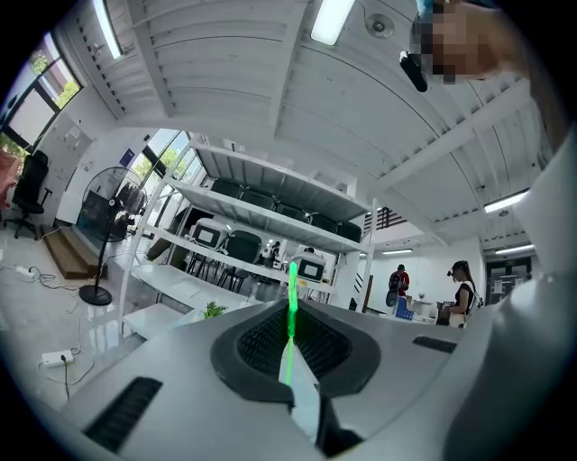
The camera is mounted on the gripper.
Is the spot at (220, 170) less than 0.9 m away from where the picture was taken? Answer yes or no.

No

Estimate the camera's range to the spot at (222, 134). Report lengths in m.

1.73

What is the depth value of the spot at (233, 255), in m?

1.08

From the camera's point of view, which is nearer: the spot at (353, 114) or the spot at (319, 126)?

spot at (353, 114)

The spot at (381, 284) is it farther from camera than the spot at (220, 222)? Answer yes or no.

Yes

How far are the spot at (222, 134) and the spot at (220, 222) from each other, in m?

1.62

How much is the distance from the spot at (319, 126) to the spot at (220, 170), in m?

1.42

